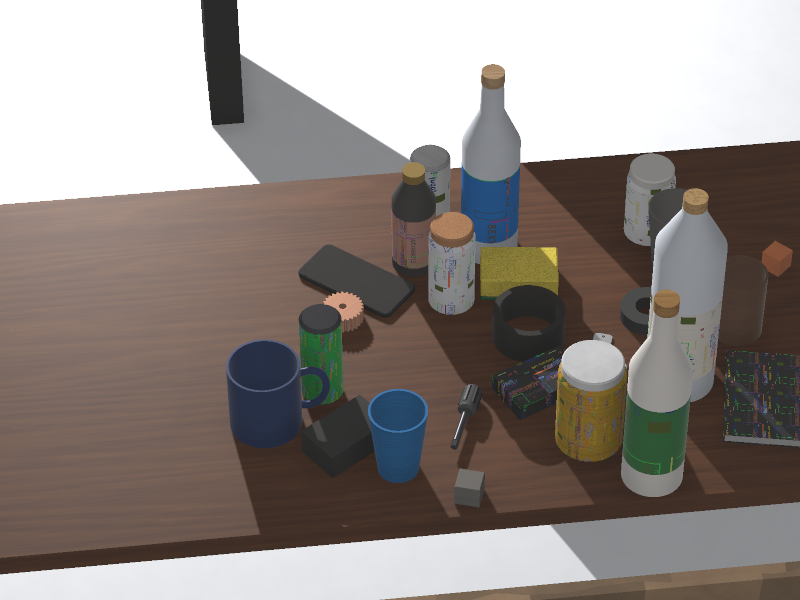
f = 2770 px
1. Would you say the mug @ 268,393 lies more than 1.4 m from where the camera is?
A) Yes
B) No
A
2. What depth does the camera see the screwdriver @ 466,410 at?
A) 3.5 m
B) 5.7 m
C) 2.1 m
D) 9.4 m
A
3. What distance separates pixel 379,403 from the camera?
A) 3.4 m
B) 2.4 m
A
